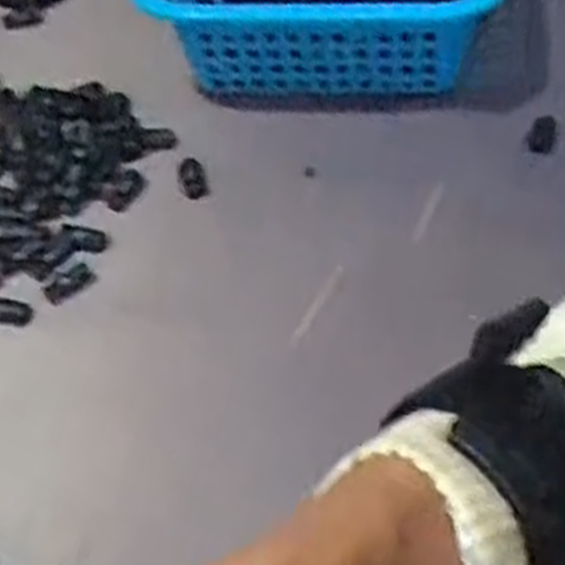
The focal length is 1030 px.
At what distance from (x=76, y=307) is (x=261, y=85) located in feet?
0.631

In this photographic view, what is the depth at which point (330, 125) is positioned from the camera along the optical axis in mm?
629

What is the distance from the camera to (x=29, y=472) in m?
0.468

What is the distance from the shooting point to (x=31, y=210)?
0.595 meters

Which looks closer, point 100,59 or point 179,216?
point 179,216

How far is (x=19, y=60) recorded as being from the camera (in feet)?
2.337

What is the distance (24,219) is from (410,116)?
237 mm

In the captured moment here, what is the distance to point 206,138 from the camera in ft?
2.047

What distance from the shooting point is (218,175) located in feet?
1.990

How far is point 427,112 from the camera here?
63.1 cm

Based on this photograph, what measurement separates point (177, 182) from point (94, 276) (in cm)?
8.1

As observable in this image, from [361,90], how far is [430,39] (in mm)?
63

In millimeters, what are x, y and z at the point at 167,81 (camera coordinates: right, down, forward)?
(-72, -127, 658)

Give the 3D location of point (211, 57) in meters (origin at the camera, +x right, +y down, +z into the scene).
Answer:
(-0.043, -0.136, 0.630)

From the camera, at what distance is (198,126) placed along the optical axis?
24.82 inches

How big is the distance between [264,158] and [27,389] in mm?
201

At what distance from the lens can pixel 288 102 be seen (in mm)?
648

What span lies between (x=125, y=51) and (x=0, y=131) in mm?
104

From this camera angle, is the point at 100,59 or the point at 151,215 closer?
the point at 151,215

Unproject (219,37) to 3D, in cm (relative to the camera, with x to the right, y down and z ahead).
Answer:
(-3.7, -14.4, 61.4)
